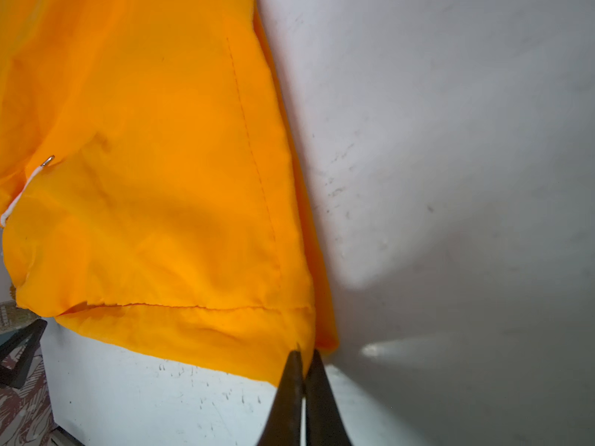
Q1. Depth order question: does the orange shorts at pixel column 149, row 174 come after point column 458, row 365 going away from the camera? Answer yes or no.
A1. Yes.

